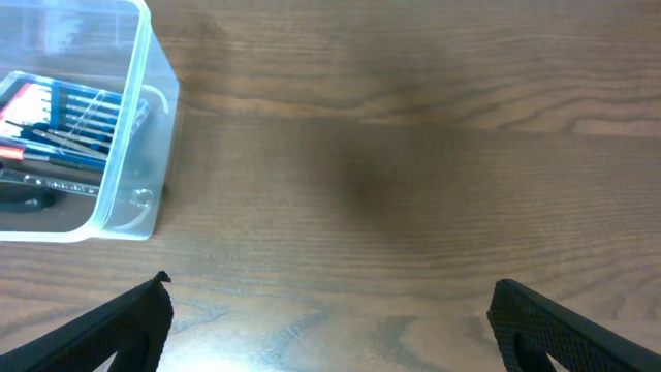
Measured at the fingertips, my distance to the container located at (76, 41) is 35.4 centimeters.
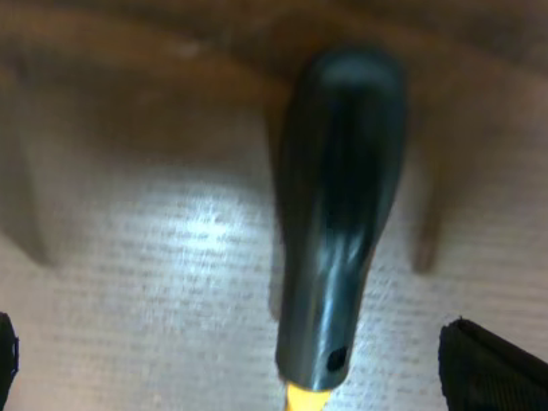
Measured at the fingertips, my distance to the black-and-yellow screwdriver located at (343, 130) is 5.1 centimeters.
